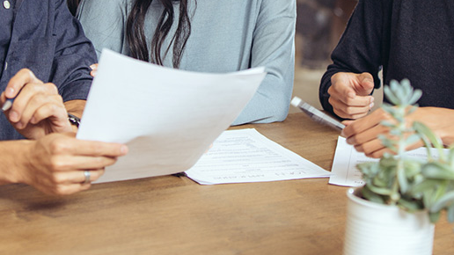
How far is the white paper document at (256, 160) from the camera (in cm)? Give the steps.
Edges: (187, 176), (323, 168)
Actual span ≈ 16.2 cm
Span in pixels = √((323 - 187)² + (176 - 168)²) = 136 px
Focal length ≈ 1380 px
Distance from the camera = focal length × actual span / span in pixels = 1380 × 16.2 / 136 = 164.4 cm
